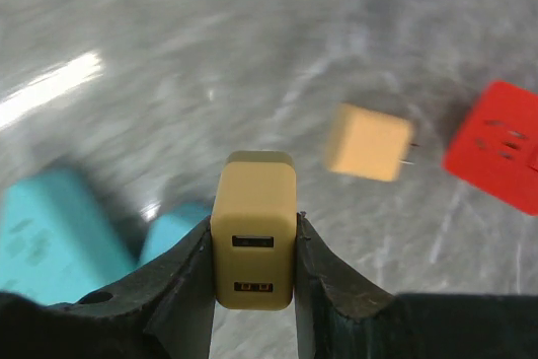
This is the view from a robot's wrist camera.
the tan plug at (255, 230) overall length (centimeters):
5.6
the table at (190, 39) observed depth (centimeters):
23.3
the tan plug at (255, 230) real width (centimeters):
2.6
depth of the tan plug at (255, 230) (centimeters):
12.4
